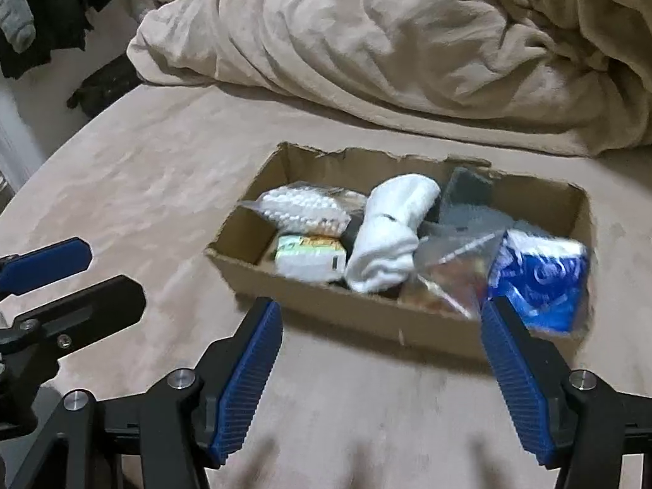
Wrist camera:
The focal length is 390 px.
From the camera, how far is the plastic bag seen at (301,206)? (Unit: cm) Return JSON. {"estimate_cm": 27.9}
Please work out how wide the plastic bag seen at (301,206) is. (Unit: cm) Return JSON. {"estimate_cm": 4.0}
